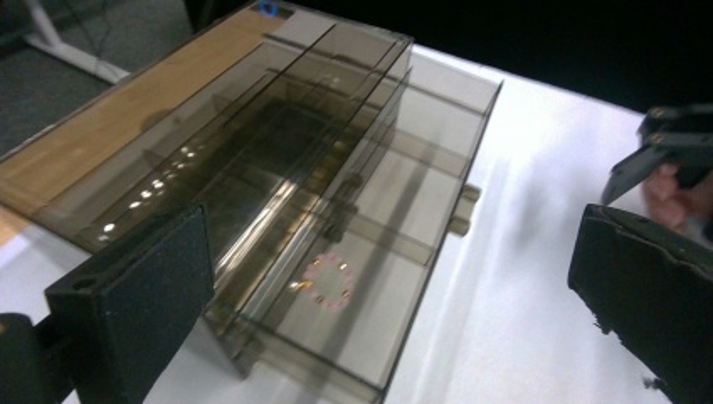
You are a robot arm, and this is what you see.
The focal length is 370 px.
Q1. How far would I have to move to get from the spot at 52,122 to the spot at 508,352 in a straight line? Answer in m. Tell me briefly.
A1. 1.486 meters or so.

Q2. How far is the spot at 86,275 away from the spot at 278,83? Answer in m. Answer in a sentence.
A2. It's about 0.253 meters.

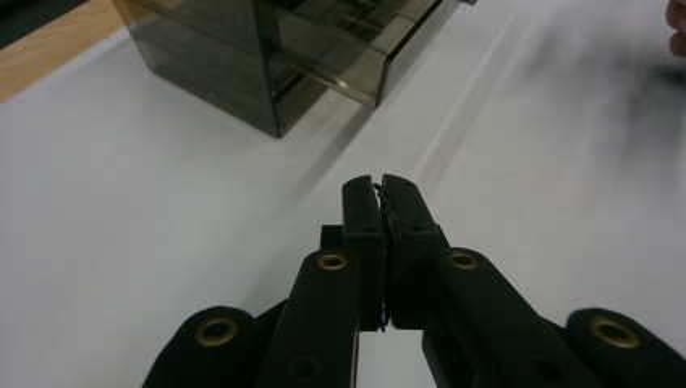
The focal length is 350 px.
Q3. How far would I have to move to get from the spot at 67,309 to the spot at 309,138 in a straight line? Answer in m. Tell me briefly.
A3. 0.174 meters or so.

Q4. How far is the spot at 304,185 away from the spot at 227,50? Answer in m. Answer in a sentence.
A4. It's about 0.093 meters.

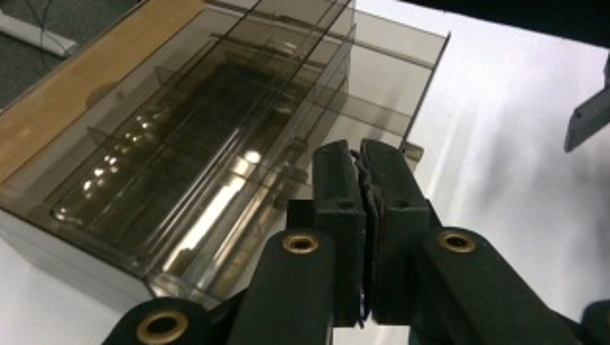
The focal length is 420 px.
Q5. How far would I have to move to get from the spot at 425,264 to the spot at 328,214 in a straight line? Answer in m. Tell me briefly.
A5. 0.019 meters or so.

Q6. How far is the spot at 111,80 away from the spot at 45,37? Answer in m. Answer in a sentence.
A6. It's about 1.427 meters.

